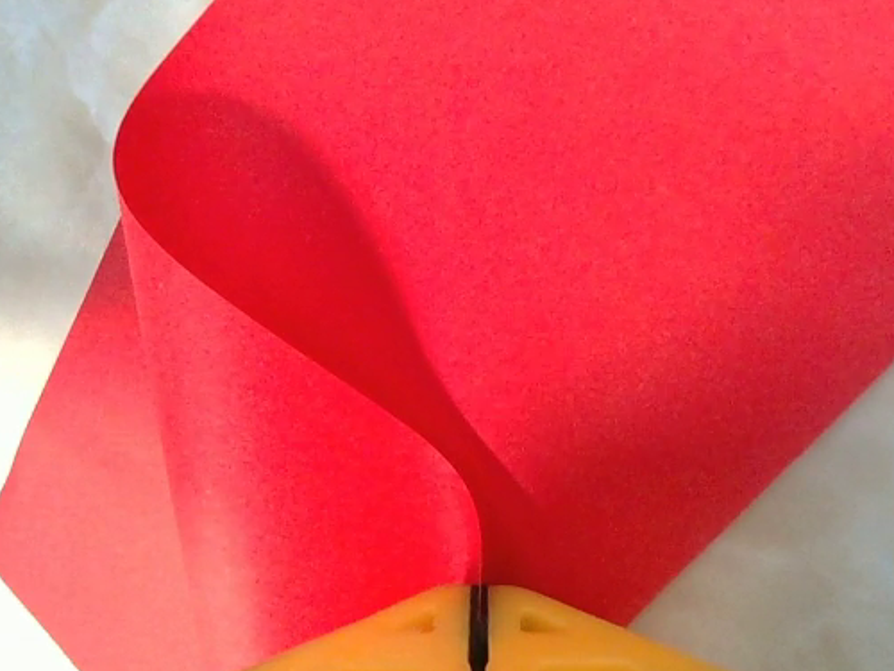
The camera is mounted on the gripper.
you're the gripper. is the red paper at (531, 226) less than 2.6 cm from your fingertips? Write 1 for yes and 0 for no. 0
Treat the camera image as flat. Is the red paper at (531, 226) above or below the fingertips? above
